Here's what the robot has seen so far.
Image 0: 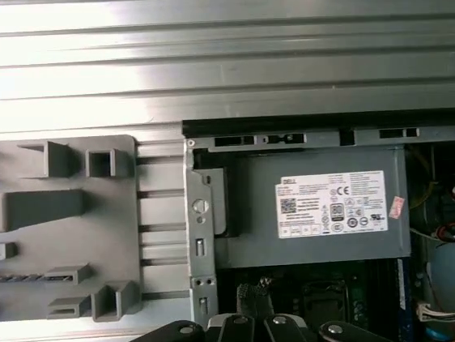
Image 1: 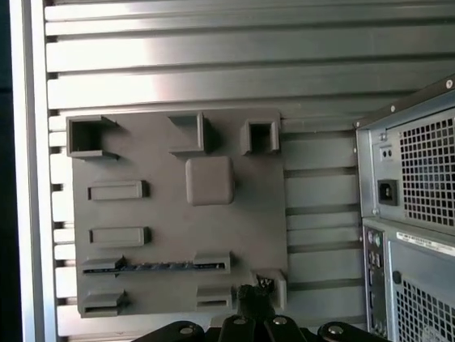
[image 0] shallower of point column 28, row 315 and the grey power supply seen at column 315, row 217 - The grey power supply seen at column 315, row 217
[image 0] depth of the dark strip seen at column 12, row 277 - 36 cm
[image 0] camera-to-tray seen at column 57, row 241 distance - 37 cm
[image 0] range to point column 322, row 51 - 38 cm
